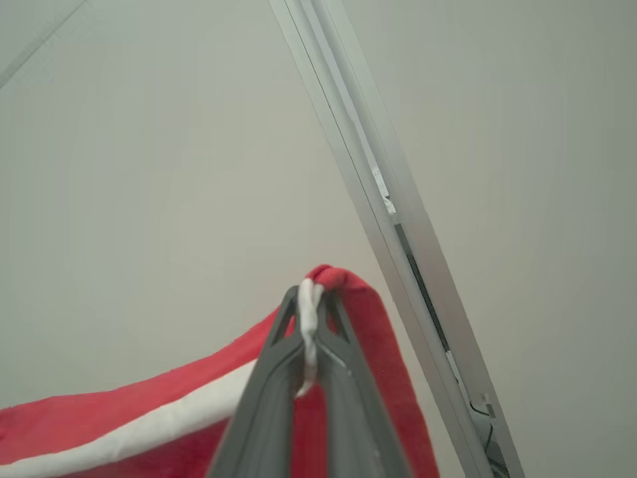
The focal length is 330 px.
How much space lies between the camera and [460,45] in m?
0.366

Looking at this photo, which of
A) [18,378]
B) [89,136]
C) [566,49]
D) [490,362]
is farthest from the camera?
[18,378]

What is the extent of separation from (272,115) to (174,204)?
0.198m

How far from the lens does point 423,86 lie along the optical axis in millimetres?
383

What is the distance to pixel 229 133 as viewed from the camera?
17.90 inches

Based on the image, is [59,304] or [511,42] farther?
[59,304]

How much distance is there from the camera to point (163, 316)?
1.695ft

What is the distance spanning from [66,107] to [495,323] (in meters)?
0.695

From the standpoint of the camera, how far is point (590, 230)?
0.350m

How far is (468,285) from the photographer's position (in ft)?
1.289

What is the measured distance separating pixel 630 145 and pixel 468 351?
273mm

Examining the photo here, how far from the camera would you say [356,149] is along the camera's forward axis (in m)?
0.400

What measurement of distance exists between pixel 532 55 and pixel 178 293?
0.542m

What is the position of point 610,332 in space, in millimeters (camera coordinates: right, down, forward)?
(324, 104, 355)

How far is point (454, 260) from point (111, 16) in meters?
0.563

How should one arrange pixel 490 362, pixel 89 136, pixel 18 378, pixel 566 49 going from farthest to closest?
pixel 18 378 → pixel 89 136 → pixel 490 362 → pixel 566 49

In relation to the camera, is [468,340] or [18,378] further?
[18,378]

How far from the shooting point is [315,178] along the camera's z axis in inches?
16.95

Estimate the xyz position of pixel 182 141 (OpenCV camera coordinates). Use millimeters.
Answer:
(-197, -139, 474)

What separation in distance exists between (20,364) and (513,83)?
3.040 ft

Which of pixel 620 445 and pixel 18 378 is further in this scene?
pixel 18 378

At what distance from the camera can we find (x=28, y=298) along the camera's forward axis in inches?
22.53

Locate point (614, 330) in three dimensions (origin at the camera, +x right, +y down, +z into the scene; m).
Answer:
(0.327, 0.101, 0.353)
